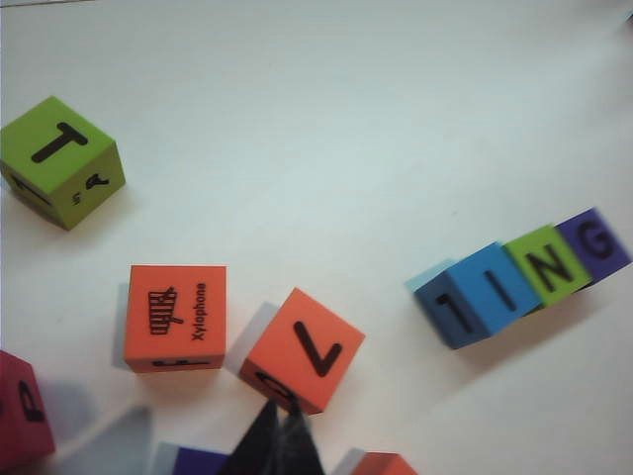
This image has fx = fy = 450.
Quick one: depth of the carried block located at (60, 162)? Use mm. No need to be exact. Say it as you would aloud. two hundred sixty-two millimetres
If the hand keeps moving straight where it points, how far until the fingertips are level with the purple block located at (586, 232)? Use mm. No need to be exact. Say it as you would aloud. two hundred forty millimetres
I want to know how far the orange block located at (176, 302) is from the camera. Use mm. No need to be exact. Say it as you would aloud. two hundred forty-six millimetres
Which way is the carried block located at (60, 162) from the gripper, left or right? left
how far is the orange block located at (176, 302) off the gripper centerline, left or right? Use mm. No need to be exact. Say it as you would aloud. left seventy-three millimetres
